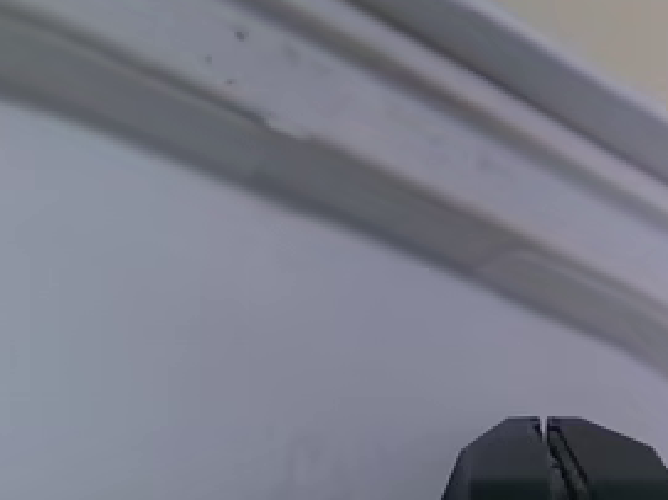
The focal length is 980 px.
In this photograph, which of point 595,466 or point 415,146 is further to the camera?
point 415,146

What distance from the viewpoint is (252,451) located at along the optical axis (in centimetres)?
8.9

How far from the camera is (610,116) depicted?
11.3 centimetres

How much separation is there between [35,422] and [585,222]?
0.212ft

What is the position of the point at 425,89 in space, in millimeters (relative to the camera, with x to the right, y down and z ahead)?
(10, -17, 106)

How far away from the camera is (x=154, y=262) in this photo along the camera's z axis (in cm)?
9.1

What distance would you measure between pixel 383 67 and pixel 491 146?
0.01 m

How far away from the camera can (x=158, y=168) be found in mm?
94

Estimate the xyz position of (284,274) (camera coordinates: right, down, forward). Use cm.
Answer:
(-0.5, 0.3, 9.7)

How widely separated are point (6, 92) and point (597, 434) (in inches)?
2.33

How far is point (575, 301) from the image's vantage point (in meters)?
0.11

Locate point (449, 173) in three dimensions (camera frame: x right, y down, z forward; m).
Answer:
(0.013, -0.008, 0.105)

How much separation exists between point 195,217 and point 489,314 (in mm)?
33

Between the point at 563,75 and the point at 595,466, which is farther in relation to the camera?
the point at 563,75

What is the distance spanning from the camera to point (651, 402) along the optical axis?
4.31 inches

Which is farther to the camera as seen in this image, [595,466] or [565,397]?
[565,397]

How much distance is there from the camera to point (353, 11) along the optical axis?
0.10m

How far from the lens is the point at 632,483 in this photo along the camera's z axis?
0.07 m

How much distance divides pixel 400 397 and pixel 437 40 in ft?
0.13

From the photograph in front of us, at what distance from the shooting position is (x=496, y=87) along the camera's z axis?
111 mm

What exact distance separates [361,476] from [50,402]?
0.094 ft
